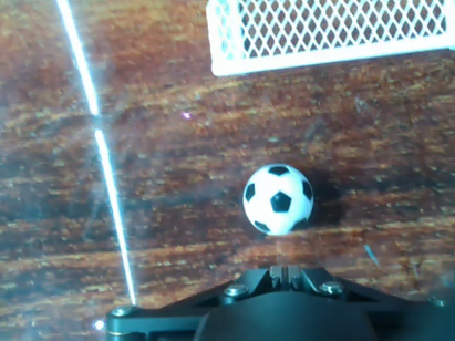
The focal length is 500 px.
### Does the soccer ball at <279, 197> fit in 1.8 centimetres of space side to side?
No.

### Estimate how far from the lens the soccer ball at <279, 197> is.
248 millimetres.

